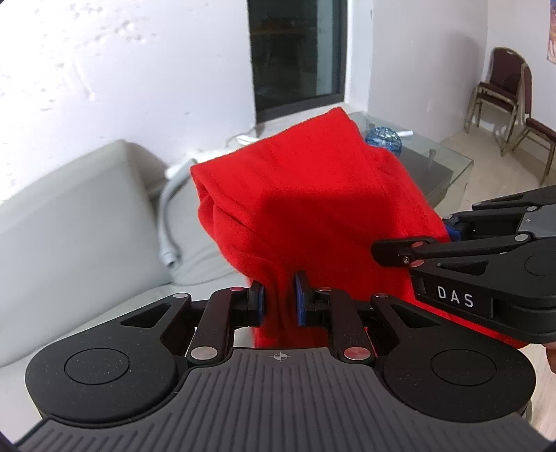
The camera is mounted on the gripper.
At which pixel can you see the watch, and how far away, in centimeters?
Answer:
I can't tell, because I don't see any watch.
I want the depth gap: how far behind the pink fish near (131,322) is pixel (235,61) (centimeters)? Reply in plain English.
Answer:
I can't spot any pink fish.
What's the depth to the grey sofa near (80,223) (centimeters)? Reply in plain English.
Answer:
The distance from the camera to the grey sofa near (80,223) is 34.5 centimeters.
